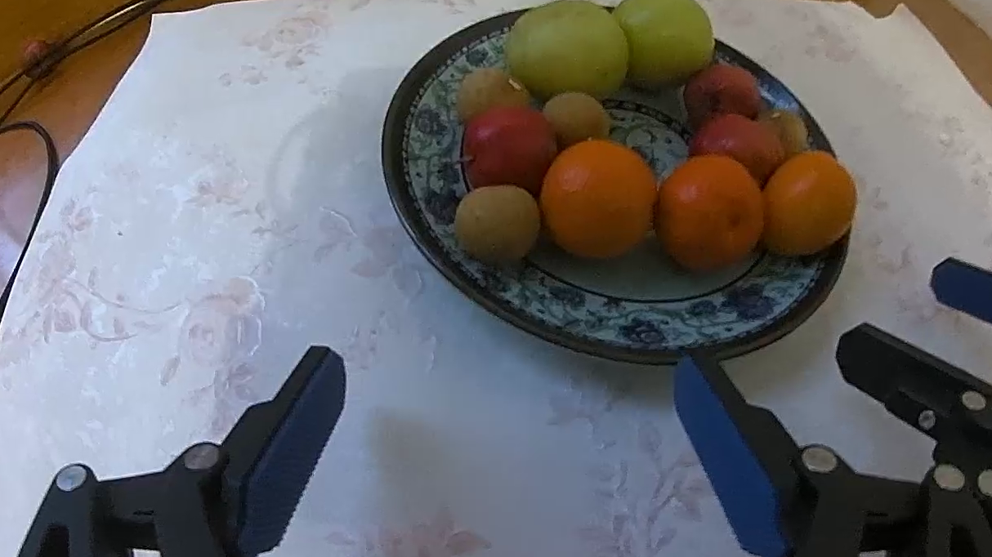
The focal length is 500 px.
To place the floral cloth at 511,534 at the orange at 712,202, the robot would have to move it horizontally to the right in the image.
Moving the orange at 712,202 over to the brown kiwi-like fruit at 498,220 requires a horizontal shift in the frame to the left.
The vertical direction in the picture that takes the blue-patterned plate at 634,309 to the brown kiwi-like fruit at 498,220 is up.
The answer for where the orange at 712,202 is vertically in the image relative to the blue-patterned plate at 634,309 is up.
